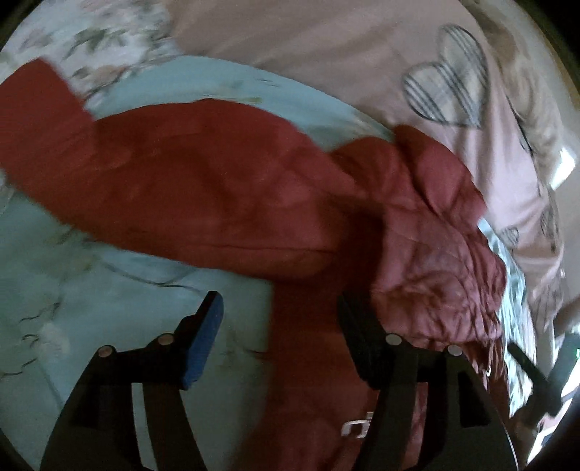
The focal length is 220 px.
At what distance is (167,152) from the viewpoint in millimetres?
157

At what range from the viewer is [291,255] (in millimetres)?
165

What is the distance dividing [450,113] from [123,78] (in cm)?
53.9

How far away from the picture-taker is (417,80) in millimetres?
240

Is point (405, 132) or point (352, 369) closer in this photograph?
point (352, 369)

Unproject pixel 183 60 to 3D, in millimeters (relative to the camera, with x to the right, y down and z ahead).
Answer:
(-157, -289, 255)

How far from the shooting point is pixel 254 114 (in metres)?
0.188

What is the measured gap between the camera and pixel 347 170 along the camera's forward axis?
0.230 m

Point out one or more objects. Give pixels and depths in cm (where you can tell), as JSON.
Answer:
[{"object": "sheet", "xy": [91, 308]}, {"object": "sleeve", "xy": [181, 181], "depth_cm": 15.3}]

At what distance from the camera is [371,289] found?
6.45 inches

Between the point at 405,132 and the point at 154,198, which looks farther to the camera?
the point at 405,132

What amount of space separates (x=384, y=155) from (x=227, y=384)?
301mm

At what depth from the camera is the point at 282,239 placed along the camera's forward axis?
0.163 m

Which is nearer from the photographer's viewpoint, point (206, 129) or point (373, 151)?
point (206, 129)

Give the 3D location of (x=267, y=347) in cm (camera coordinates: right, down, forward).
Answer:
(-0.9, 8.4, 15.6)

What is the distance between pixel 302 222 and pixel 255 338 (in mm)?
98

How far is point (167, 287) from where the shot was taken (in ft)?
0.497

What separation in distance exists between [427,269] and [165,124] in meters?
0.287
